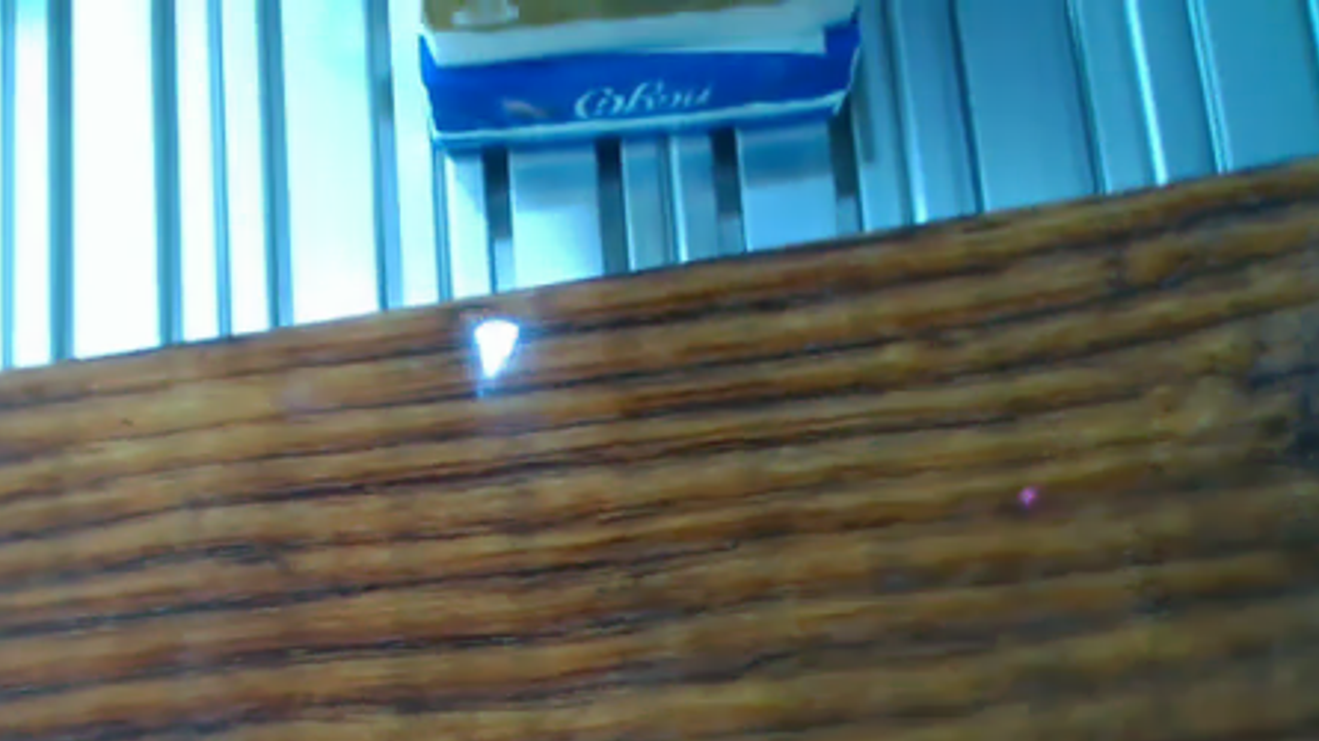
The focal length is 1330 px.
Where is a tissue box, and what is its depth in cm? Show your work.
Location: (573, 72)
Opposite edges: (422, 72), (852, 72)
Apparent size = 852 - 422 = 430 px
Real size ≈ 13.9 cm
Depth = focal length * real size / apparent size = 1330 * 13.9 / 430 = 43.0 cm
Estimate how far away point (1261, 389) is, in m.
0.429
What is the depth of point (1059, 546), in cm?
42.6
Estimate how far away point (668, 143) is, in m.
0.469
